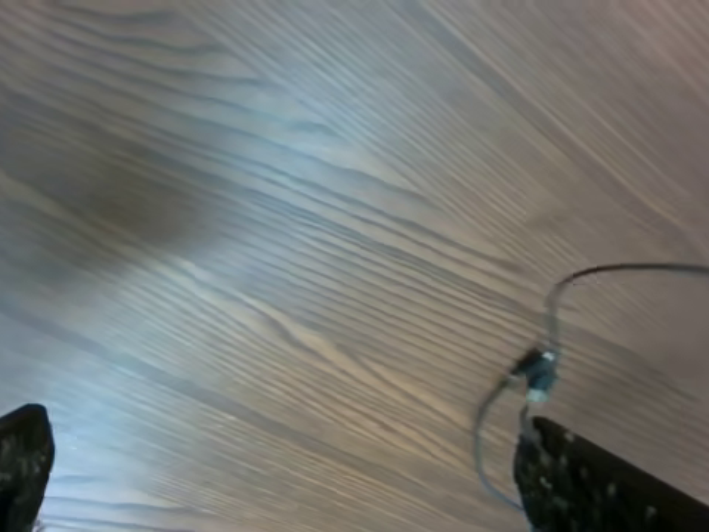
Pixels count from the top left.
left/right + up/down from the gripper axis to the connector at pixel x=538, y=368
8.1 in to the right / 7.0 in down.
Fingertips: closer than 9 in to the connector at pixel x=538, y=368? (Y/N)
N.
